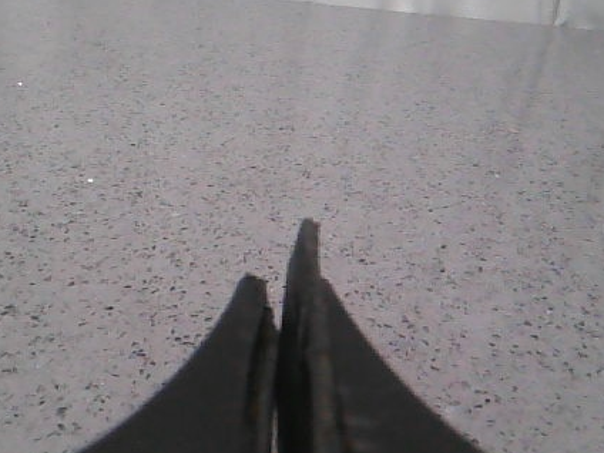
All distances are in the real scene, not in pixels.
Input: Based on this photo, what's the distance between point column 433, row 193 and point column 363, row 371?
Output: around 10.8 inches
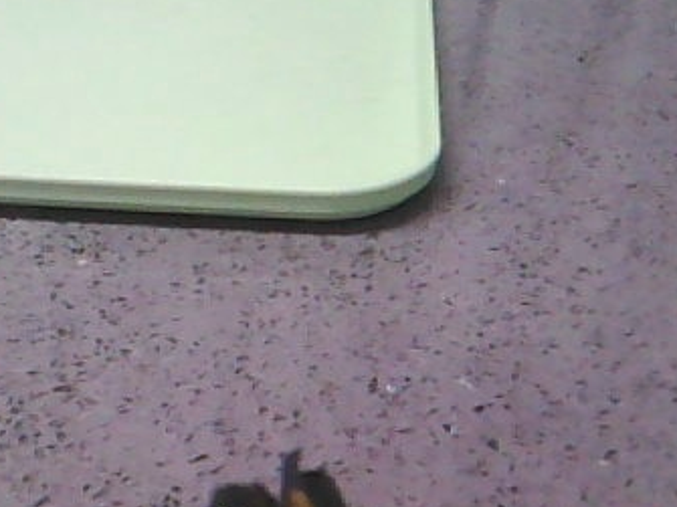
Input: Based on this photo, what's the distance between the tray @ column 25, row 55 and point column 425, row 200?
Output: around 7.0 inches
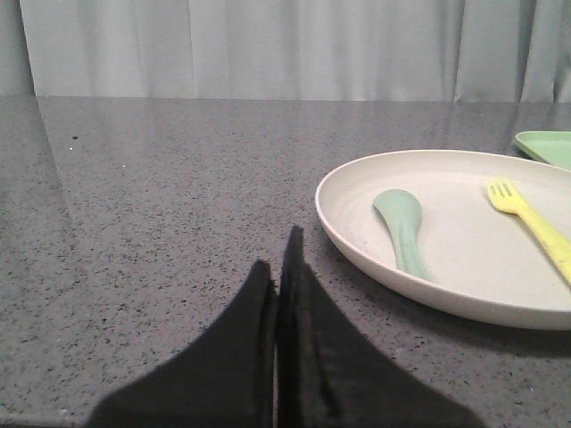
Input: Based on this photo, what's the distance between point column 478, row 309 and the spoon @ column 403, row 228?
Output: around 3.9 inches
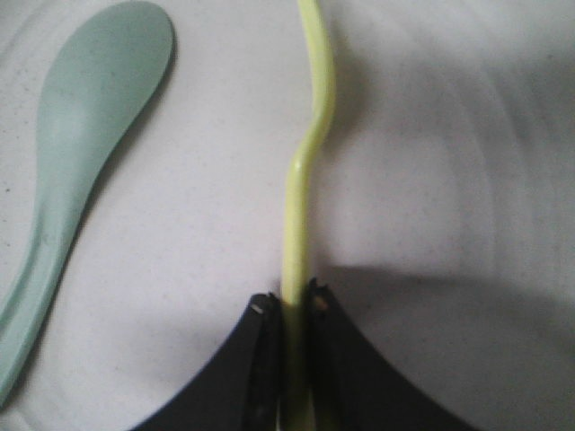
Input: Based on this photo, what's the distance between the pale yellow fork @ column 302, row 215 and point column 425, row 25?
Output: around 2.6 inches
